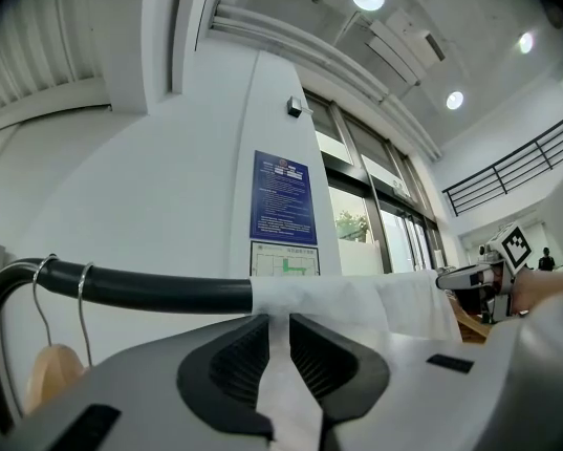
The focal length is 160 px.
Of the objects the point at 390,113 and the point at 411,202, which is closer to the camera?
the point at 411,202

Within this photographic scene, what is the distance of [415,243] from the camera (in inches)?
71.63

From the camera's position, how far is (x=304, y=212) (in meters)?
0.720

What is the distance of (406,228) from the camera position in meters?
1.905

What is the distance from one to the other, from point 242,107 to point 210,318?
112.8 cm

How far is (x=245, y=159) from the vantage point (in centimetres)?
70.1

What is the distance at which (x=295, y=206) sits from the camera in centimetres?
70.9

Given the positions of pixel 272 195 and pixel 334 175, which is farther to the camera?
pixel 334 175

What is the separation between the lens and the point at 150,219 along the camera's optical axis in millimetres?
449

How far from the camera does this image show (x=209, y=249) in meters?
0.496

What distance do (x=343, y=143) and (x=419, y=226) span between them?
76.96 inches

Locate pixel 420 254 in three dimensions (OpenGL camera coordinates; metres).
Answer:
(1.955, -0.367, -1.781)

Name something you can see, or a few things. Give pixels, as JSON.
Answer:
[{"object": "rail", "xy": [152, 285]}, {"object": "cloth", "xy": [362, 297]}]

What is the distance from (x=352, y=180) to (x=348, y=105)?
2285 millimetres

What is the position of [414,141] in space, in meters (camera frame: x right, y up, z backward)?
(3.638, 2.391, -3.378)

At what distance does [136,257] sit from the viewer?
39.0 cm

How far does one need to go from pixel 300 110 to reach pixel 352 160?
121.2 cm
